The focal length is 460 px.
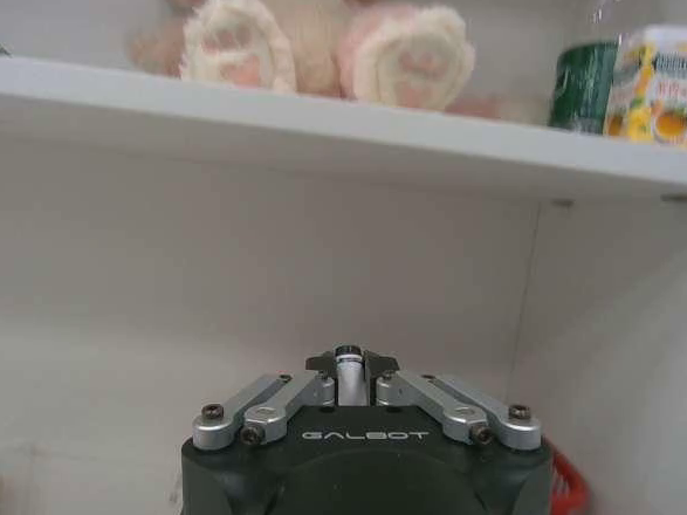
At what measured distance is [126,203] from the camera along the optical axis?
452mm

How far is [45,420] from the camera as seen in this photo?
469 mm

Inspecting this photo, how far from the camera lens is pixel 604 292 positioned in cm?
36.3

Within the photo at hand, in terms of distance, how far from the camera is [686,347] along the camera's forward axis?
11.02 inches

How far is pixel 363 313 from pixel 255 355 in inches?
4.79

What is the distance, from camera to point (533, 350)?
45.7 cm

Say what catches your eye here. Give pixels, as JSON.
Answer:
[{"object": "thin dark marker", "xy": [348, 364]}]

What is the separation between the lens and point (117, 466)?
0.468 metres

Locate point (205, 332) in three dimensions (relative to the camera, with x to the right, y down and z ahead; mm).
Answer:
(-144, 79, 472)

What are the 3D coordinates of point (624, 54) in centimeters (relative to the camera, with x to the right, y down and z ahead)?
(18.2, -13.2, 30.2)

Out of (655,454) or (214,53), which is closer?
(214,53)

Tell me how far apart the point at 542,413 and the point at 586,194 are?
210mm

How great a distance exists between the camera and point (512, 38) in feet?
1.518

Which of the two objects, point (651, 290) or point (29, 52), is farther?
point (29, 52)

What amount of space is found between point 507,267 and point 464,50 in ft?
0.914

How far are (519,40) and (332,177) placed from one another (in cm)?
23.3

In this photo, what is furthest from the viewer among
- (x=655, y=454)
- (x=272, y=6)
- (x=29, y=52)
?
(x=29, y=52)

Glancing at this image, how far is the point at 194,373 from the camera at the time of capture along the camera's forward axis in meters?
0.475
